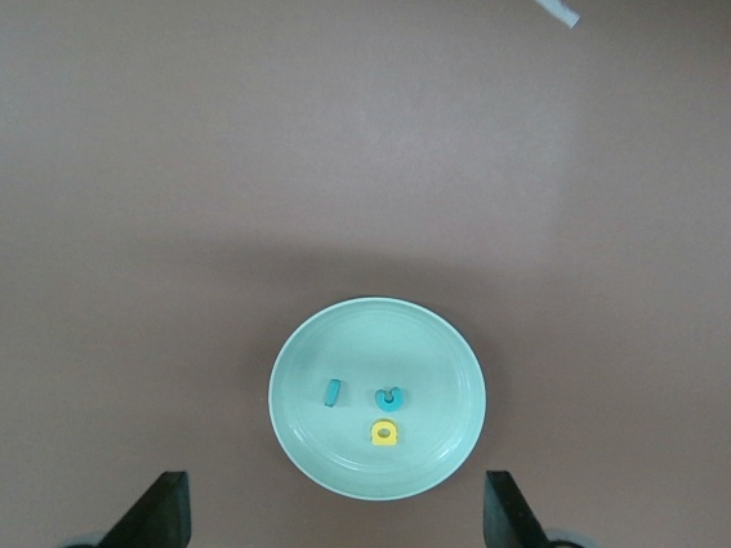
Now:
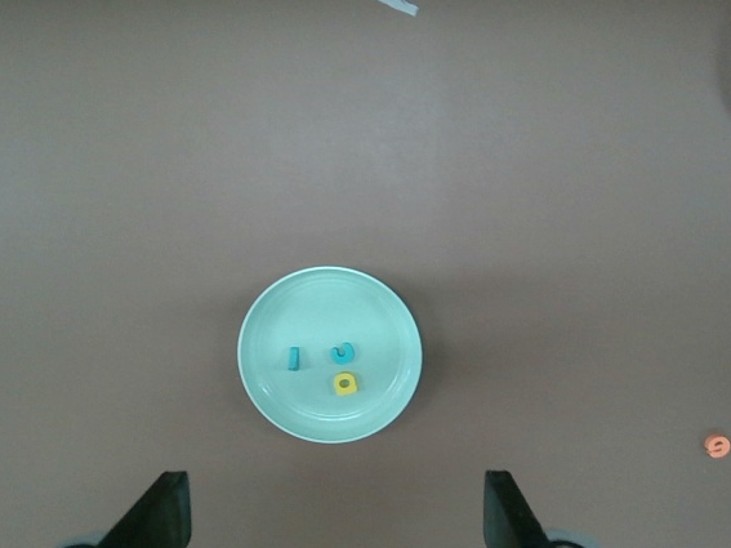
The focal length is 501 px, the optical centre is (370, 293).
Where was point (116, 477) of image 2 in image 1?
[97, 478]
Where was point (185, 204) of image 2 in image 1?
[246, 187]
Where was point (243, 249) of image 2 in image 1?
[302, 255]
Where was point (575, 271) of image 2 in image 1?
[676, 363]
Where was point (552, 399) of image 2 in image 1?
[611, 497]
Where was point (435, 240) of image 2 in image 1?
[527, 293]
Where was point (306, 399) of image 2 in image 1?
[335, 439]
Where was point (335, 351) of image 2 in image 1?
[382, 394]
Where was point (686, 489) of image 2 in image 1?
out of view
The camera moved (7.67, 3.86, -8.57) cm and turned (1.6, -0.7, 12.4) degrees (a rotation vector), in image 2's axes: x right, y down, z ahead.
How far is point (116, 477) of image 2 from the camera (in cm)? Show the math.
Match in image 1: (97, 478)
Lens distortion: small
With the camera's turn undone = (97, 478) rotated by (-1.6, 0.7, -12.4) degrees = (149, 547)
Parallax in y = 547 - 477 = 70 px
Pixels from centre = 547 - 293 = 254 px
Depth = (focal length * move down - pixels from centre * move ahead) / parallax = (501 * 3.86 - 254 * (-8.57)) / 70 = (1933.86 - (-2176.78)) / 70 = 4110.64 / 70 = 58.7 cm
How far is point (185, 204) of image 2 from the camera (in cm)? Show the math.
Match in image 1: (246, 187)
Lens distortion: small
With the camera's turn undone = (246, 187) rotated by (-1.6, 0.7, -12.4) degrees = (235, 230)
Parallax in x = 235 - 185 = 50 px
Pixels from centre = 235 - 370 = -135 px
Depth = (focal length * move right - pixels from centre * move ahead) / parallax = (501 * 7.67 - (-135) * (-8.57)) / 50 = (3842.67 - 1156.95) / 50 = 2685.72 / 50 = 53.7 cm
